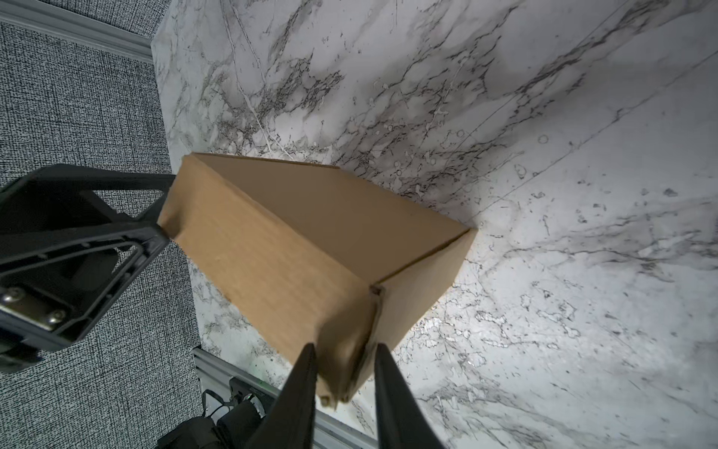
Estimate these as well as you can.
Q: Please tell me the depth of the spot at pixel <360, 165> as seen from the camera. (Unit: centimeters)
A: I'd estimate 26.7 cm.
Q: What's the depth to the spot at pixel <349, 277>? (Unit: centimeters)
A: 9.2 cm, roughly.
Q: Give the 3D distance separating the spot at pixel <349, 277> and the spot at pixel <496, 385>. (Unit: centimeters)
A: About 19.5 cm.
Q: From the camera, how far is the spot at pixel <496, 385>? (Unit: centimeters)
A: 20.4 cm from the camera.
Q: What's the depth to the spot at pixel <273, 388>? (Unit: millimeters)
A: Looks like 425 mm.
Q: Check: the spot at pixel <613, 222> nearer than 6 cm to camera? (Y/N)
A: N
